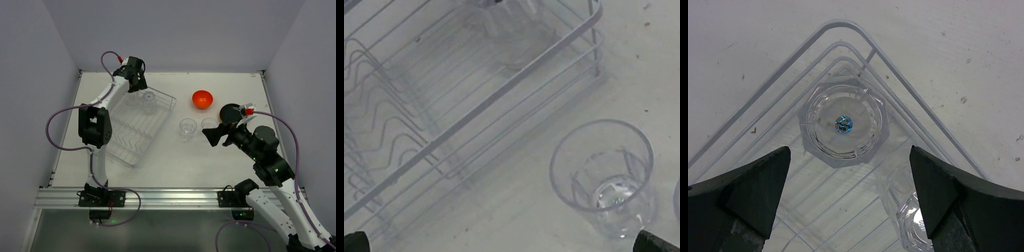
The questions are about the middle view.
**How far from the camera would you say the surface at (x=353, y=228) is, in metres? Number only.**
0.542

**What distance is the surface at (x=483, y=178) from the camera at, in metres? Number only.**
0.506

**What depth would a depth sensor at the camera report for the surface at (x=611, y=39), in metres? Number only.**
0.539

